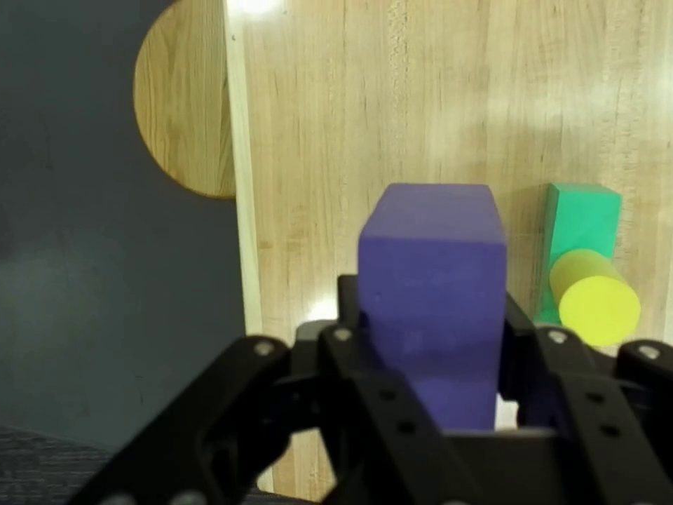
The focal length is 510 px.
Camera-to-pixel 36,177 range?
1.93 m
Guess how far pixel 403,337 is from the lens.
0.14 m
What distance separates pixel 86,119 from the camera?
1.80 m
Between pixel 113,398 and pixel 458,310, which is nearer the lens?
pixel 458,310
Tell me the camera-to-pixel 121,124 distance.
1.76 m
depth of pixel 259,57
0.47 m
